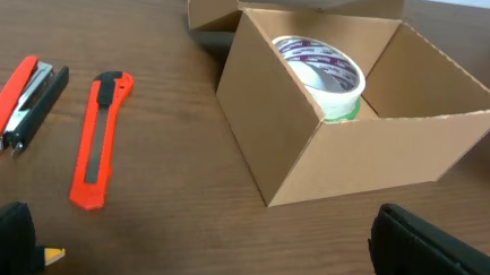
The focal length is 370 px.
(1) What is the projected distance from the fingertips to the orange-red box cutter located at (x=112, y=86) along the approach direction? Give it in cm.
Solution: 23.6 cm
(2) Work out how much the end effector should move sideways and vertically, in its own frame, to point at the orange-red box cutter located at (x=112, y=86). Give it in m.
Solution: Left by 0.081 m; down by 0.070 m
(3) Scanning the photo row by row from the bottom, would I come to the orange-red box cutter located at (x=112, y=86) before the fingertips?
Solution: No
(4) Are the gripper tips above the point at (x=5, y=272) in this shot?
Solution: Yes
